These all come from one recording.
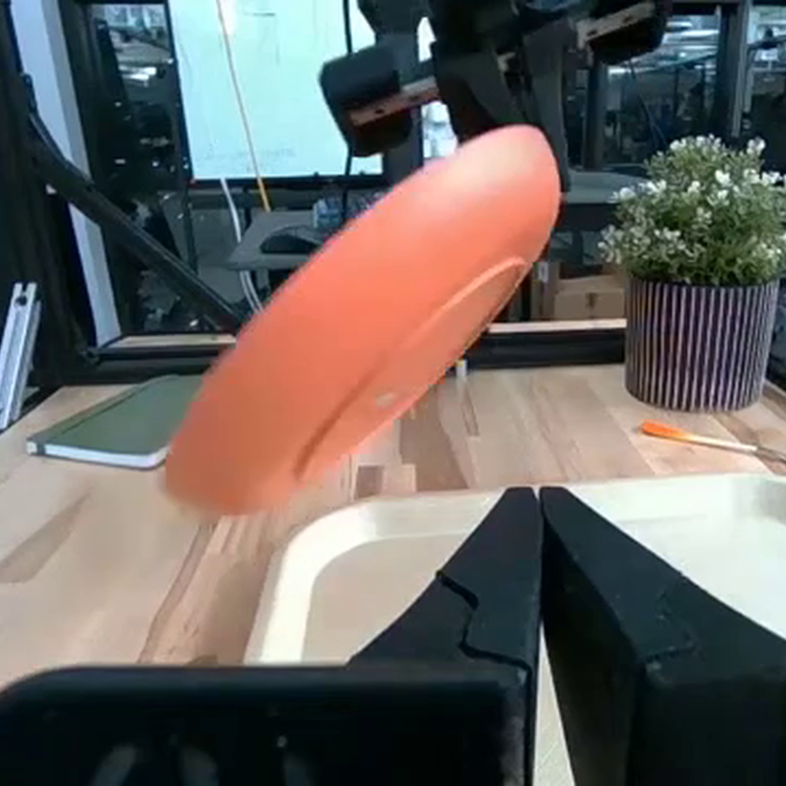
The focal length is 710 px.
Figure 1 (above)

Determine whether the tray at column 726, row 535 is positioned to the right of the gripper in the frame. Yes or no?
yes
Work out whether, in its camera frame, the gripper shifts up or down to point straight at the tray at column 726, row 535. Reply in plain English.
Shift down, then it points at the tray at column 726, row 535.
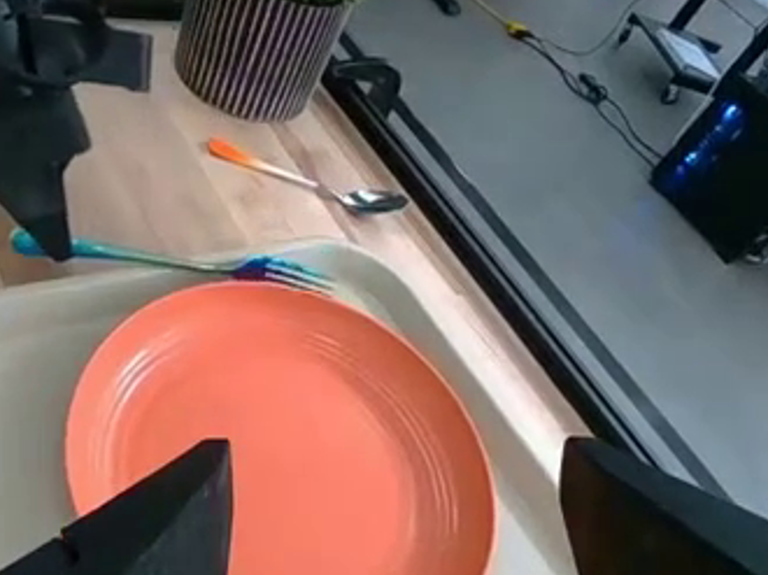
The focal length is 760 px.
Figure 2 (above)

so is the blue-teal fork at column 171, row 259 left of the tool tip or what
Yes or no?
yes
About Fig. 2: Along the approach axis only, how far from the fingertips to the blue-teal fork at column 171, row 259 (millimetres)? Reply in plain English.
Roughly 414 mm.
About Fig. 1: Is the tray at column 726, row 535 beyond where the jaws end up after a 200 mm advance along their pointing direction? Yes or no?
yes
